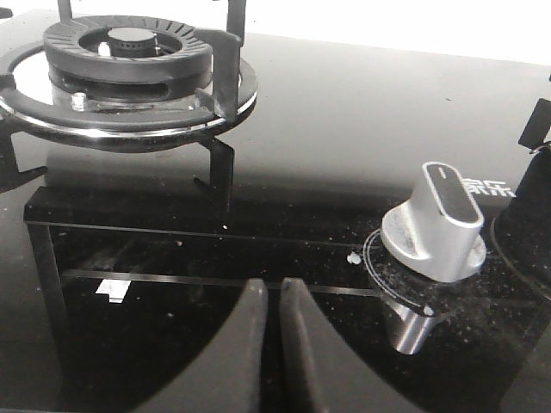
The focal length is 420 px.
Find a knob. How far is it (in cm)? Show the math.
Position in the image: (429, 232)
Edge pixels: (411, 268), (469, 193)
Size in pixels = sqrt((469 - 411)**2 + (268 - 193)**2) = 95 px
Physical size ~ 3.7 cm
Distance = focal length * physical size / size in pixels = 420 * 3.7 / 95 = 16.4 cm
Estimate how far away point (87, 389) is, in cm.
13.2
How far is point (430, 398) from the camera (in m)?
0.140
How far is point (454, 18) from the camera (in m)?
0.556
